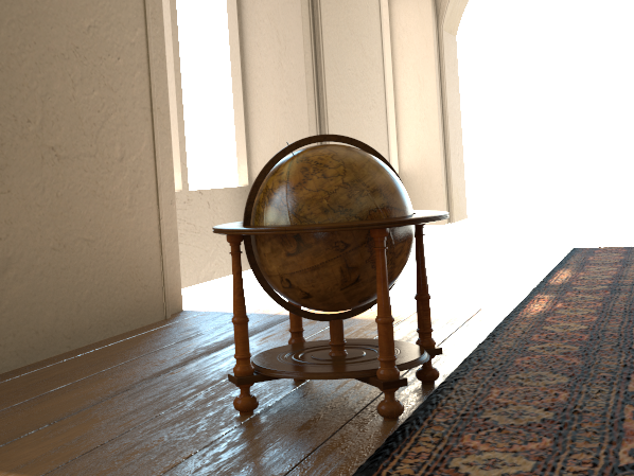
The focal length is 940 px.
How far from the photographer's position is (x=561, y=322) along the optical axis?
7051mm

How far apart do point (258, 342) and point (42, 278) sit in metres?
1.67

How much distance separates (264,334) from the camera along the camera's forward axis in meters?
7.42

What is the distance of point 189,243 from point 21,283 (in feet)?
15.0

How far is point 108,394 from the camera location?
5.57m

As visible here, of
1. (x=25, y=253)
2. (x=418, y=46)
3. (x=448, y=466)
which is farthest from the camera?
(x=418, y=46)

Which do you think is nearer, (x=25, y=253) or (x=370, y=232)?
(x=370, y=232)

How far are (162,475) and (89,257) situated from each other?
3.76m

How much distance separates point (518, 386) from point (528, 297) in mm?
3414

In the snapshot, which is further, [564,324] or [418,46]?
[418,46]

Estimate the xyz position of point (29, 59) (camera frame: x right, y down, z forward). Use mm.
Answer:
(-2123, -1313, 6785)

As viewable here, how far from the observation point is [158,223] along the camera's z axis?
851 centimetres

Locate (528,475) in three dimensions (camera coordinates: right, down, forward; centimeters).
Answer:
(80, 90, 368)

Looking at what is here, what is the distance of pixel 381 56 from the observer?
616 inches

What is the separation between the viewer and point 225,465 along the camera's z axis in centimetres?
408

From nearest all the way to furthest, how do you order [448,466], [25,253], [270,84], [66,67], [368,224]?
[448,466], [368,224], [25,253], [66,67], [270,84]

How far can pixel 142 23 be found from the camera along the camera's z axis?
27.4 ft

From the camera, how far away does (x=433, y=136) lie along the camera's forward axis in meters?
20.0

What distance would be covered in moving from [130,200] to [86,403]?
9.79 ft

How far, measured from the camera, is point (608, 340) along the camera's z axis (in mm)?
6258

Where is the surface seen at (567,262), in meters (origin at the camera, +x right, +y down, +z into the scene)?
(2.89, 0.28, 11.08)

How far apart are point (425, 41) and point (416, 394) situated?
15.6 meters
